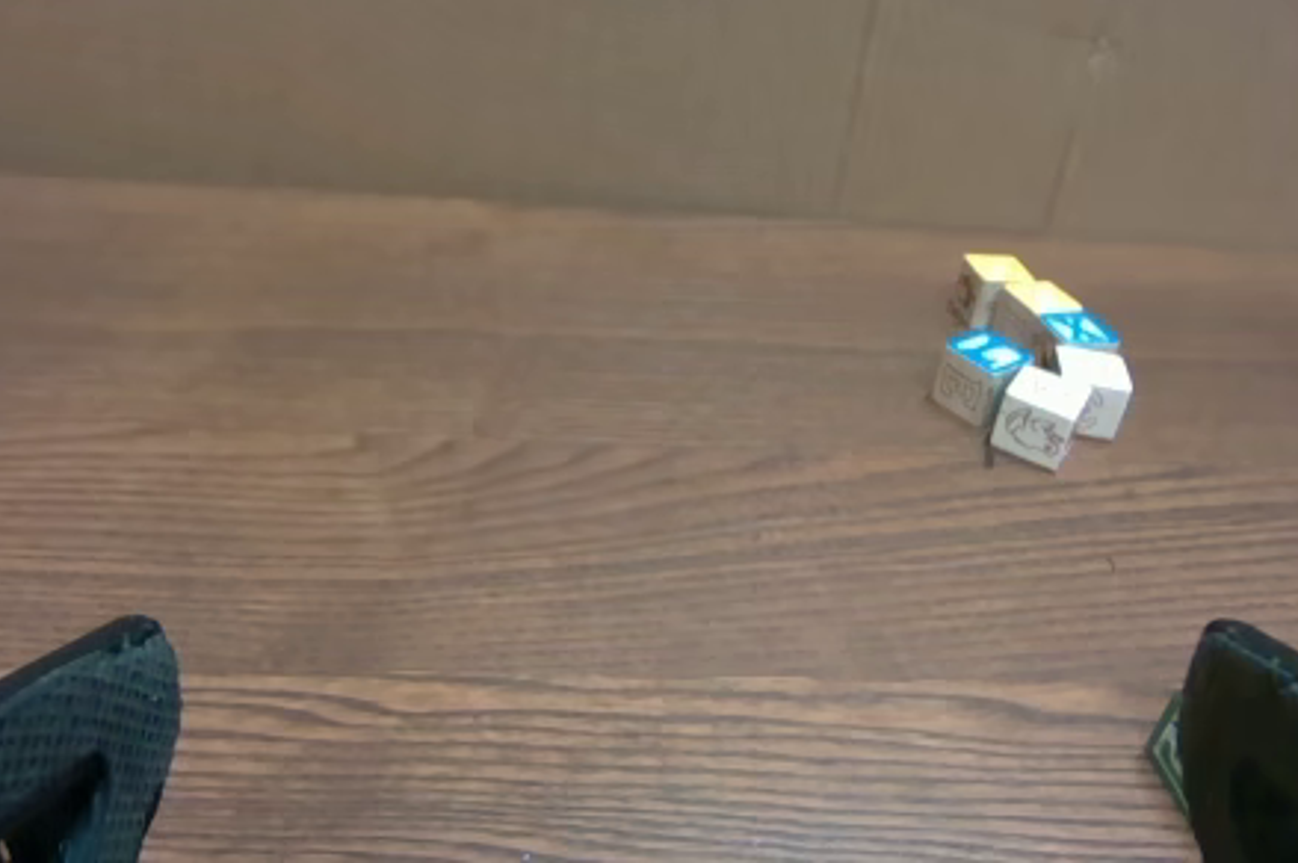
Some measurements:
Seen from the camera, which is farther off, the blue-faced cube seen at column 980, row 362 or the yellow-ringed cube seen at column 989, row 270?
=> yellow-ringed cube
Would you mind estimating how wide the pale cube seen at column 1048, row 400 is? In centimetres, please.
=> 3.1
